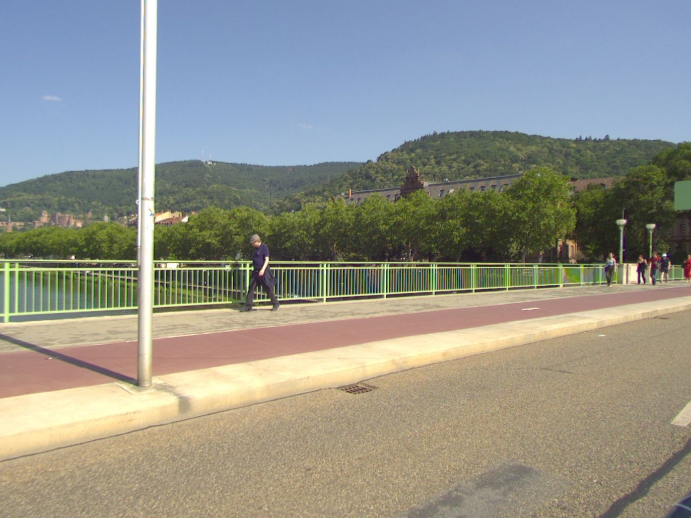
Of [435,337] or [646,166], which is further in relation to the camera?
[646,166]

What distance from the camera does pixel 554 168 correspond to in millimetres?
79456

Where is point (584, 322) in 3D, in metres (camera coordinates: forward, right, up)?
(11.44, 5.11, -1.32)

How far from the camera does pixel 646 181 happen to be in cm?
8421

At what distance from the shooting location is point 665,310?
15.7 metres

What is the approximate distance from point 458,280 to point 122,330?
12539 millimetres

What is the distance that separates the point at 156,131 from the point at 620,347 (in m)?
8.37

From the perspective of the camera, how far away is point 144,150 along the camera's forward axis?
15.7 feet

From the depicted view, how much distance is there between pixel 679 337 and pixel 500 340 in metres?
4.34

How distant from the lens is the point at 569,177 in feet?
256

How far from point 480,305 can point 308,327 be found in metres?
6.40

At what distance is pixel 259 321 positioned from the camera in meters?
9.16

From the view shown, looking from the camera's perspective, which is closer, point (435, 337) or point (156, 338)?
point (156, 338)

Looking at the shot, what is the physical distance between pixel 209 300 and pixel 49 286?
329 cm

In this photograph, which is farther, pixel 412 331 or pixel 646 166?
pixel 646 166

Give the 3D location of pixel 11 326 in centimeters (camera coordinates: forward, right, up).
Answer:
(745, -532, -105)

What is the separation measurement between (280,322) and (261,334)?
4.50 ft

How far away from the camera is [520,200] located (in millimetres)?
74479

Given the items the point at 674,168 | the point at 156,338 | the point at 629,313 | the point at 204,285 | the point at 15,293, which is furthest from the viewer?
the point at 674,168

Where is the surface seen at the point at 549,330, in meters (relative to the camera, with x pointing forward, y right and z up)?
(10.16, 3.88, -1.34)

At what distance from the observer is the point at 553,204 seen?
73.4 m

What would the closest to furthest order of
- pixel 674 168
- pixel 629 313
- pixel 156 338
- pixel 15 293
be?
1. pixel 156 338
2. pixel 15 293
3. pixel 629 313
4. pixel 674 168

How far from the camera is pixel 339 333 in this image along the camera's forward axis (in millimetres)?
8319
